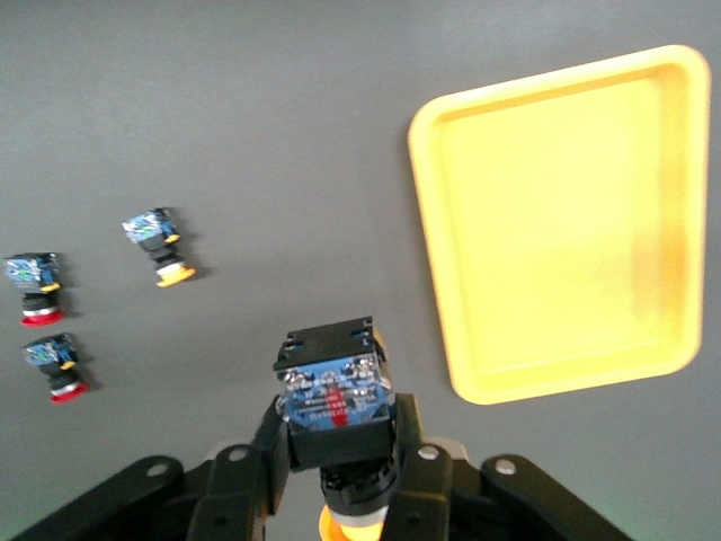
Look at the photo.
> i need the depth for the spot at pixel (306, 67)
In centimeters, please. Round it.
41 cm from the camera.
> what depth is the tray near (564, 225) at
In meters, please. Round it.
About 0.45 m from the camera.
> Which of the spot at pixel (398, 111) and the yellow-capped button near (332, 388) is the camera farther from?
The spot at pixel (398, 111).
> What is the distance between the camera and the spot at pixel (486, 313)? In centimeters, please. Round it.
49 cm.
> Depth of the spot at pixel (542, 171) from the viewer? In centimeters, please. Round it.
The spot at pixel (542, 171) sits about 44 cm away.
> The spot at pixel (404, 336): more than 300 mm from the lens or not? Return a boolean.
True
